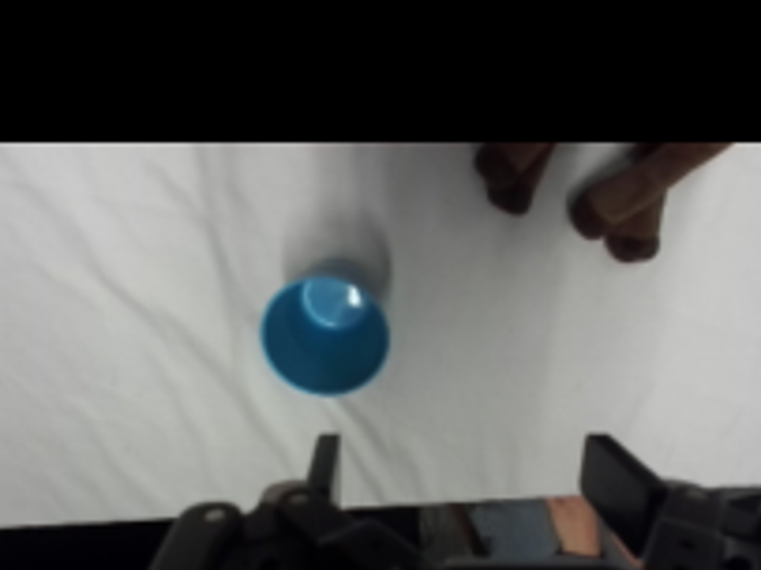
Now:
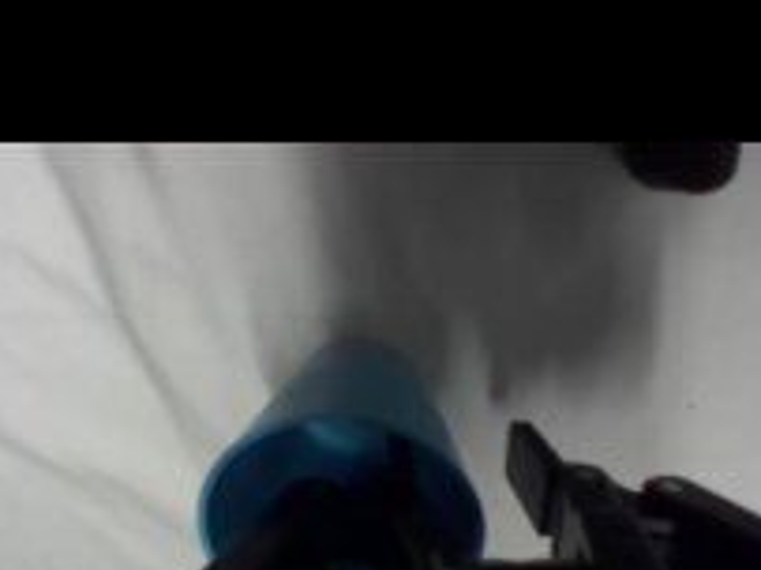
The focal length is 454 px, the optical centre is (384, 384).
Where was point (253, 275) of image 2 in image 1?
[290, 212]
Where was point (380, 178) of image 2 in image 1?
[368, 175]
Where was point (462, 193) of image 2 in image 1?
[408, 192]
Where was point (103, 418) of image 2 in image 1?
[179, 280]
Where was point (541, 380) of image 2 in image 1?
[435, 301]
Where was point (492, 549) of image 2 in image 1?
[396, 402]
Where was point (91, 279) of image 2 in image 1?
[197, 195]
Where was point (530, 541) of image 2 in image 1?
[417, 399]
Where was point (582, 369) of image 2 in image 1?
[457, 298]
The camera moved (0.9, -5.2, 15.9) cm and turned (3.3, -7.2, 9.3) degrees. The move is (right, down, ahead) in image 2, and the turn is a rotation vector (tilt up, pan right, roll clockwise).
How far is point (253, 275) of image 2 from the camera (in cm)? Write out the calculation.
Match in image 1: (290, 212)
Lens distortion: small
With the camera's turn undone = (290, 212) rotated by (-3.3, 7.2, -9.3) degrees = (326, 257)
Shift in x = 326 − 253 = 73 px
Pixels from centre = 326 − 384 = -58 px
Depth = (focal length × move right − pixels from centre × move ahead) ÷ shift = (454 × 0.9 − (-58) × 15.9) ÷ 73 = (408.6 − (-922.2)) ÷ 73 = 1330.8 ÷ 73 = 18.2 cm
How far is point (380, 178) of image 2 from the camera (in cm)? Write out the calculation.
Match in image 1: (368, 175)
Lens distortion: small
With the camera's turn undone = (368, 175) rotated by (-3.3, 7.2, -9.3) degrees = (394, 207)
Shift in y = 207 − 178 = 29 px
Pixels from centre = 207 − 384 = -177 px
Depth = (focal length × move down − pixels from centre × move ahead) ÷ shift = (454 × (-5.2) − (-177) × 15.9) ÷ 29 = (-2360.8 − (-2814.3)) ÷ 29 = 453.5 ÷ 29 = 15.6 cm
